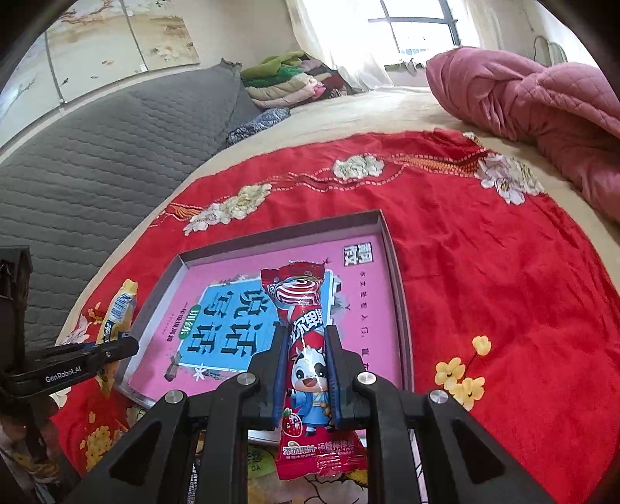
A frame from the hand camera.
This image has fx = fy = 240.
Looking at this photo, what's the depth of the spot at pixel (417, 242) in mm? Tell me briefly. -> Maybe 231 millimetres.
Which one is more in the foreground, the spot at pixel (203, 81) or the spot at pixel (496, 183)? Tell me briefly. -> The spot at pixel (496, 183) is closer to the camera.
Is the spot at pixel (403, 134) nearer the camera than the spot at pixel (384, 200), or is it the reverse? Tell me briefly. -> Pretty sure it's the spot at pixel (384, 200).
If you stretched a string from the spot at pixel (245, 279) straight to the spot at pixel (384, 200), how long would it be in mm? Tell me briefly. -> Straight line: 208 millimetres.
